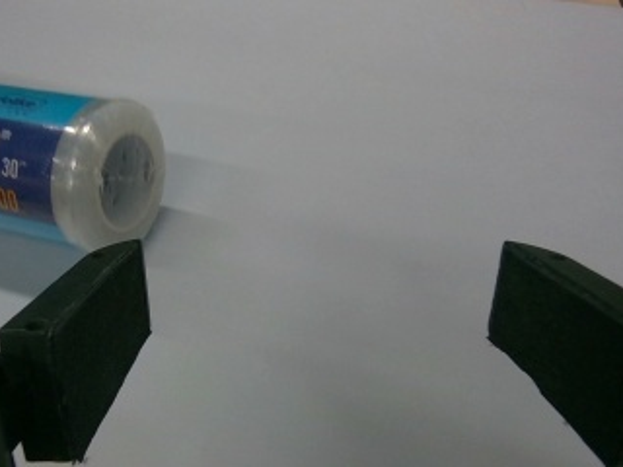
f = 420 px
What distance separates the spot at x=472, y=67 from the camera? Answer: That's 28.0 centimetres.
Depth comparison between the spot at x=474, y=423 and the spot at x=263, y=59: which is farther? Answer: The spot at x=263, y=59, it's more distant.
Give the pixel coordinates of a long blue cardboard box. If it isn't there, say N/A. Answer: N/A
